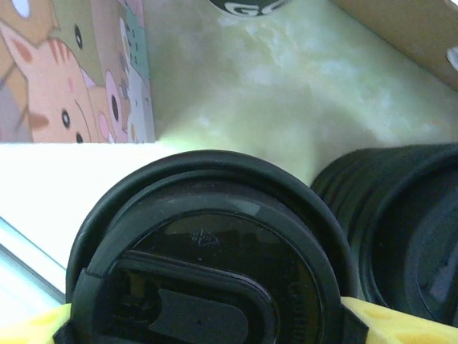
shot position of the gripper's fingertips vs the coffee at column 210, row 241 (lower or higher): lower
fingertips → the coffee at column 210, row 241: 2.7 cm
